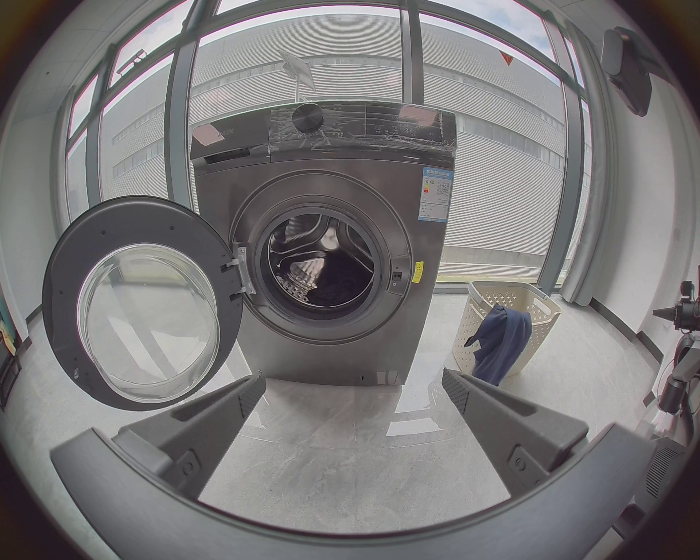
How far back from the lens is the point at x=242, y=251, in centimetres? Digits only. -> 43.8
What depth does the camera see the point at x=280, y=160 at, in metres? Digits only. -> 0.335
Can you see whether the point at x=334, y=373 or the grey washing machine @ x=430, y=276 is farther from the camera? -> point at x=334, y=373
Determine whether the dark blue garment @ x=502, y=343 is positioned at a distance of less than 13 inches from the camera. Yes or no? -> no
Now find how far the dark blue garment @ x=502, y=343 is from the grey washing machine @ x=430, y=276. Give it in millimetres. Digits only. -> 337
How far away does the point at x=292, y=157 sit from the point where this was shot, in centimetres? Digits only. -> 33.3
